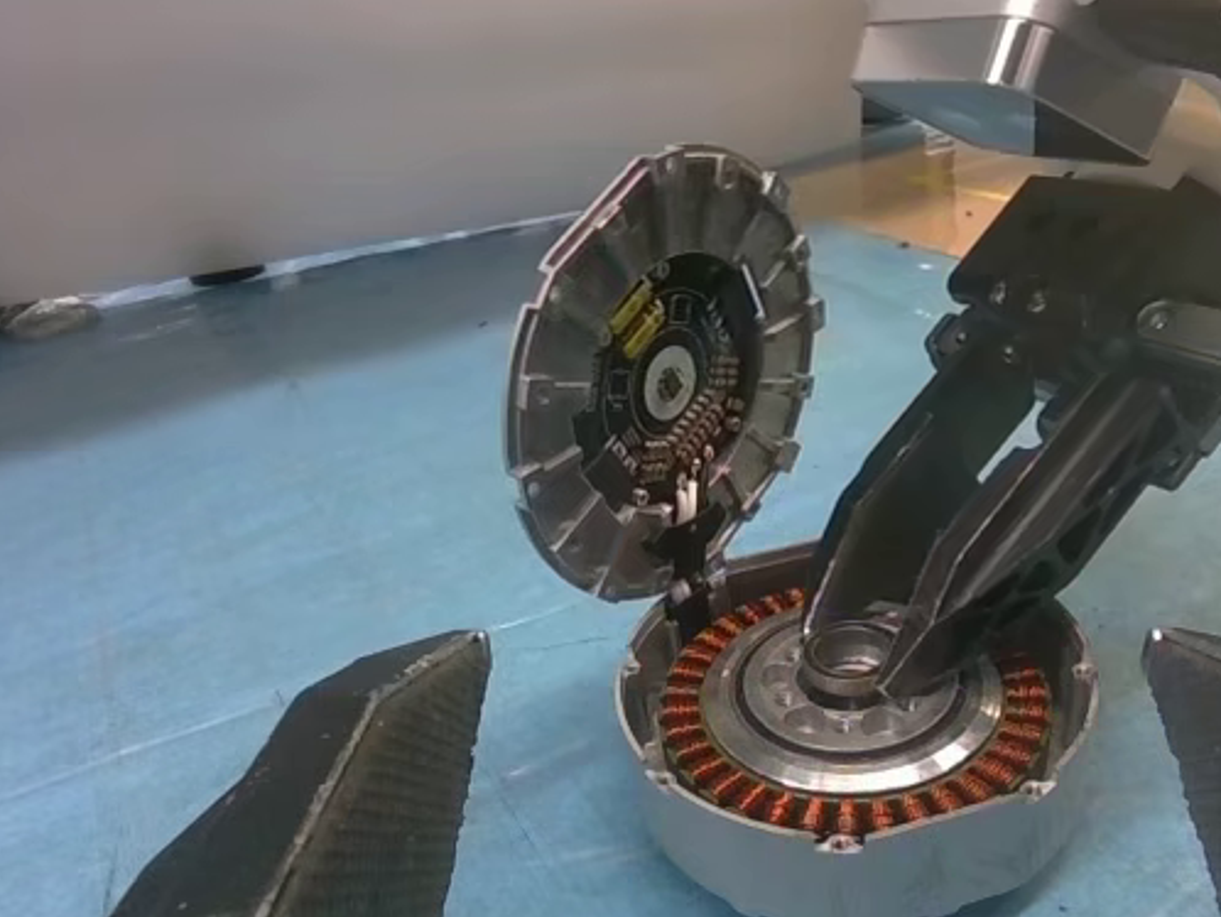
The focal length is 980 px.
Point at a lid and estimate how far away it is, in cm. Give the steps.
Position in the image: (665, 342)
Edge pixels: (616, 598), (706, 148)
Apparent span = sqrt((706 - 616)^2 + (598 - 148)^2) = 459 px
True span: about 9.0 cm
Distance from the camera = focal length * true span / apparent span = 980 * 9.0 / 459 = 19.2 cm
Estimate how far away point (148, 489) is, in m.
0.373
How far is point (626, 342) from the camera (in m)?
0.187
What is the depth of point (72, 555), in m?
0.332
